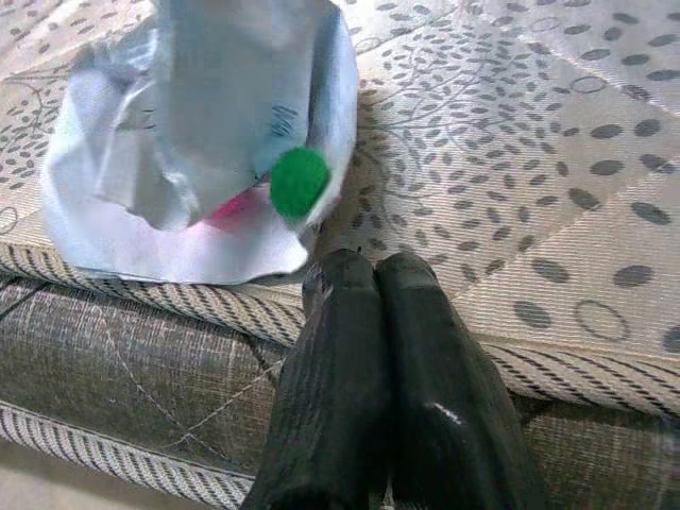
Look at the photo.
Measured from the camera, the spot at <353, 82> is eleven centimetres away.
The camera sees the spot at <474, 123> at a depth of thirteen centimetres.
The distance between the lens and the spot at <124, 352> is eleven centimetres.
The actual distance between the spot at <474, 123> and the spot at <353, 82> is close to four centimetres.
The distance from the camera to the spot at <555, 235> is ten centimetres.
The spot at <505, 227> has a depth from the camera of eleven centimetres.
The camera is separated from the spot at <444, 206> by twelve centimetres.
